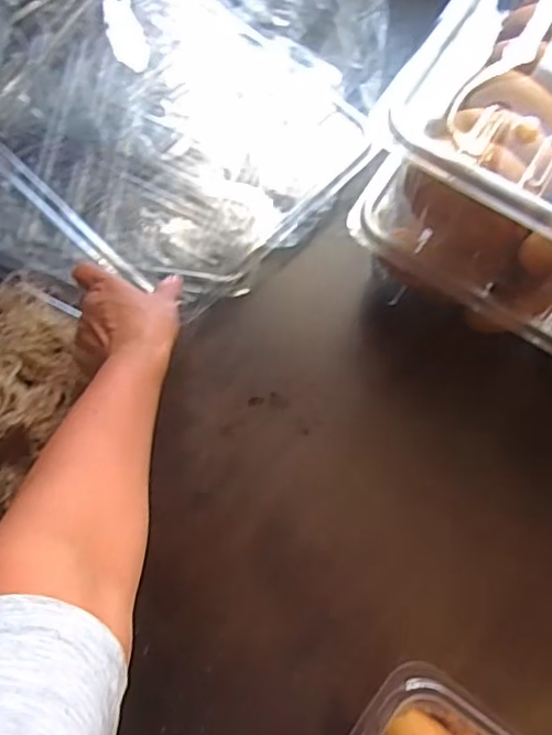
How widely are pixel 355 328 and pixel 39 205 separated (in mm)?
343

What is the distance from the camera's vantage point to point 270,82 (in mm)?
757

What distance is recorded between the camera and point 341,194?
693 millimetres

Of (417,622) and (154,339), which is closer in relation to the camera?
(154,339)

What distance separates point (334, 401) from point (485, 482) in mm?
160

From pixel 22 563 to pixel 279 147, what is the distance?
0.54 m

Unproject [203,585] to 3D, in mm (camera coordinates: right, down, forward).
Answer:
(-64, 191, 568)

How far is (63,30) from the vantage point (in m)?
0.76

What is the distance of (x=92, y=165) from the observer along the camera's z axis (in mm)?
700

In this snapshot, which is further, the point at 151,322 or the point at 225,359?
the point at 225,359

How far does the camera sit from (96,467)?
36.7 cm

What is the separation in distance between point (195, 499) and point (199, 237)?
26.7 cm

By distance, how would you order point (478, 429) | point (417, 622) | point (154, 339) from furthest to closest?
point (478, 429), point (417, 622), point (154, 339)

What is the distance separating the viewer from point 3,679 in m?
0.24

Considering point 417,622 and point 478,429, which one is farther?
point 478,429

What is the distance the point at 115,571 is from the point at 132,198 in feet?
1.47

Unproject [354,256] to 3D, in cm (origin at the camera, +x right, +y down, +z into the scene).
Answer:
(8.1, -11.6, 68.5)

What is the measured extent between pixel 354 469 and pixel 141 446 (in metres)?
0.25

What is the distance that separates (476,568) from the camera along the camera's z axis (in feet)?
1.91

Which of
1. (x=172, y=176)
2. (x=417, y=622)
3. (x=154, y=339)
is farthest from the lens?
(x=172, y=176)

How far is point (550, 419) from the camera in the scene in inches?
25.14

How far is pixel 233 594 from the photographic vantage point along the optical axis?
56.9 cm

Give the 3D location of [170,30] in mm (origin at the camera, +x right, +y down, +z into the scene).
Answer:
(-122, -388, 765)
